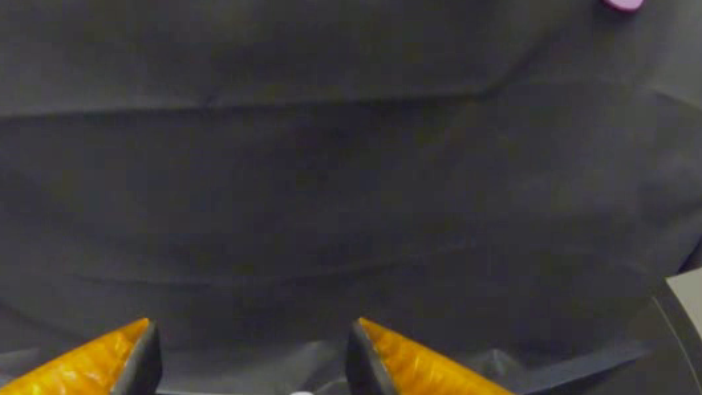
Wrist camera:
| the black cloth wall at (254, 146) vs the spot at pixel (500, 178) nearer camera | The black cloth wall at (254, 146) |
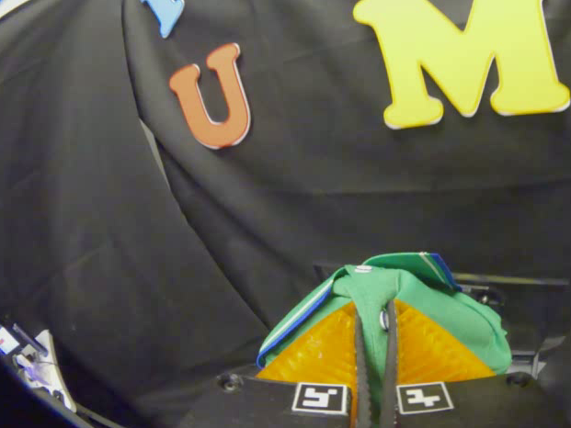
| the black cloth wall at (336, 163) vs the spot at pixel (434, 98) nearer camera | The spot at pixel (434, 98) |
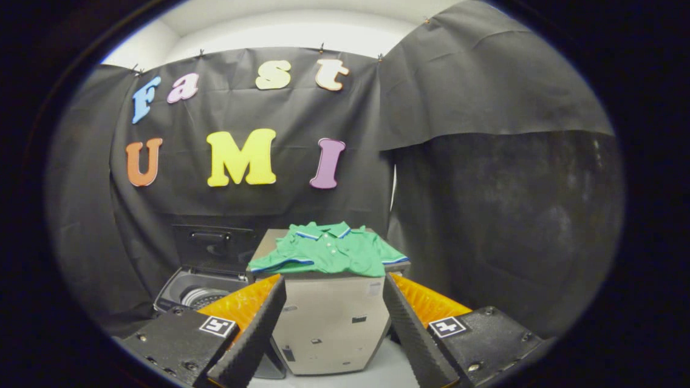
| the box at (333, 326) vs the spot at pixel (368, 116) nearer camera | The box at (333, 326) |
